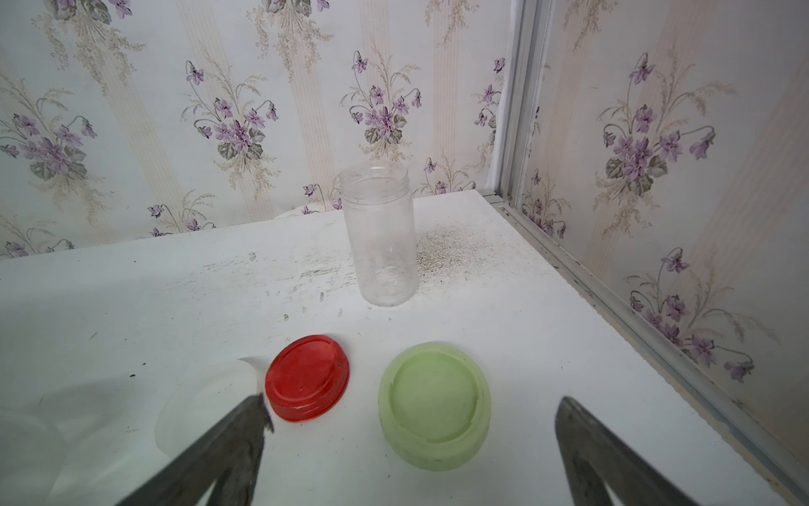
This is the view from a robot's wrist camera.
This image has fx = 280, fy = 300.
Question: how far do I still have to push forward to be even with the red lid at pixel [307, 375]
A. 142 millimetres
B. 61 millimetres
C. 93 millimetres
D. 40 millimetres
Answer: C. 93 millimetres

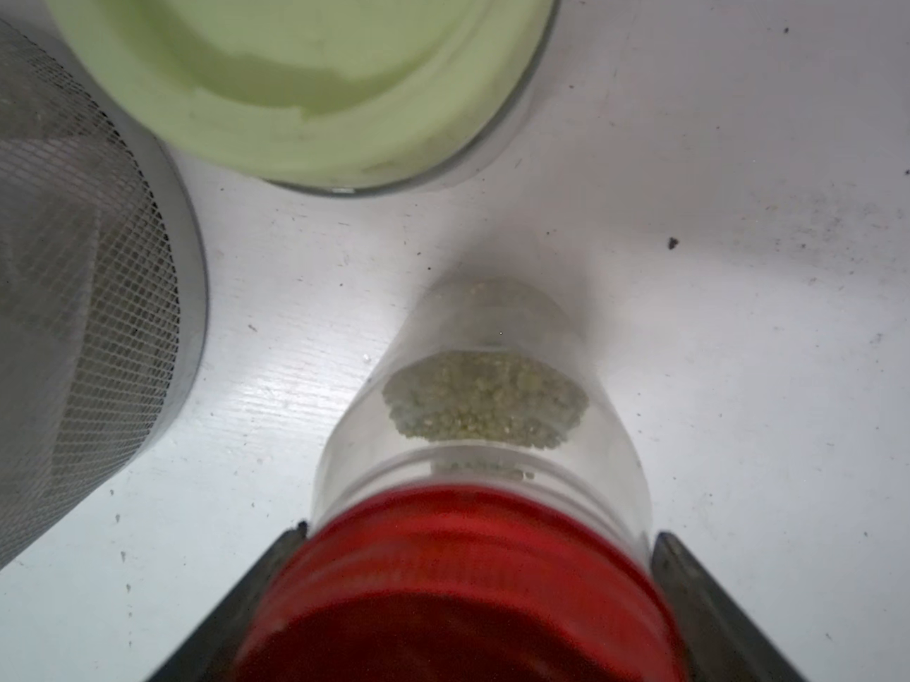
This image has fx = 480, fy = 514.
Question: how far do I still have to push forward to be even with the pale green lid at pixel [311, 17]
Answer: 22 millimetres

